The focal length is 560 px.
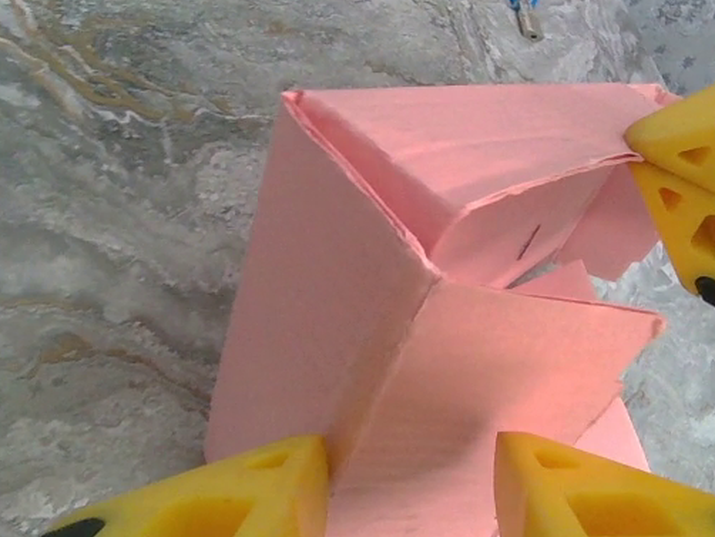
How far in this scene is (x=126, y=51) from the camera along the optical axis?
0.564 ft

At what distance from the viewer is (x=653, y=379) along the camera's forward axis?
0.332 m

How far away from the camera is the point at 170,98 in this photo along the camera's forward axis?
0.580ft

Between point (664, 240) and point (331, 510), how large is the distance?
0.335ft

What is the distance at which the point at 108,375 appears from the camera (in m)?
0.143

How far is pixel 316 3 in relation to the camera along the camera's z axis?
0.235 meters

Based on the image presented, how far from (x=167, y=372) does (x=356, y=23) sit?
0.175 m

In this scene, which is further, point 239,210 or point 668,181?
point 239,210

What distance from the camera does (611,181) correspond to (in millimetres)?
206

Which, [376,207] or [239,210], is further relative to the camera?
[239,210]

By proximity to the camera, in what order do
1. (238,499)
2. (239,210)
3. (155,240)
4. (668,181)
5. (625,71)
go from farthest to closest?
(625,71), (239,210), (155,240), (668,181), (238,499)

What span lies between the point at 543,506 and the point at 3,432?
0.116 m

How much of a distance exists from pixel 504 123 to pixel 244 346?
7.0 cm

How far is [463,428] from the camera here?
9.7cm

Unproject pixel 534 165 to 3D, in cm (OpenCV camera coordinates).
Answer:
(3.2, -1.9, 9.9)

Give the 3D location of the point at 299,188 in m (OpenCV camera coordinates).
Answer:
(-0.009, -0.013, 0.090)

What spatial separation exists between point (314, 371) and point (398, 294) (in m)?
0.027

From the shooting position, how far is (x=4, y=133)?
14.4cm

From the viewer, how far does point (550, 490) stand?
2.68 inches

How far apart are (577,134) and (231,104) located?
4.63 inches

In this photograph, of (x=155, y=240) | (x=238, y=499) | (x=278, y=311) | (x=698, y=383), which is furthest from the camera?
(x=698, y=383)

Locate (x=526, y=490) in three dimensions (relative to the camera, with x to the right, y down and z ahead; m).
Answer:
(0.022, 0.028, 0.070)

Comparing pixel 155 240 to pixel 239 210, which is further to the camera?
pixel 239 210
